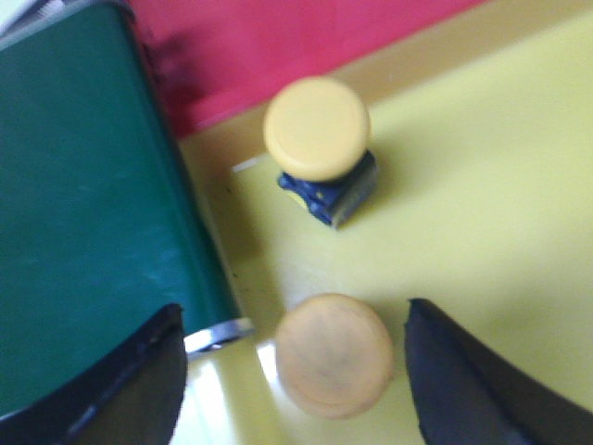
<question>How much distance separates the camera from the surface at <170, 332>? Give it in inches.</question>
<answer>4.0 inches from the camera.</answer>
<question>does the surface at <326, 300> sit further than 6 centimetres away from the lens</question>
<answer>yes</answer>
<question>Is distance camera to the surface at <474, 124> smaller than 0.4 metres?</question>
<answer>yes</answer>
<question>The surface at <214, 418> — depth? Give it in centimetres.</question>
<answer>18.8 centimetres, roughly.</answer>
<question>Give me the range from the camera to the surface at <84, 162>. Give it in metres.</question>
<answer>I'd say 0.183 metres.</answer>
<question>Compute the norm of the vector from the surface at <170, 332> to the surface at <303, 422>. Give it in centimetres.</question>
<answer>Straight line: 13.4 centimetres.</answer>
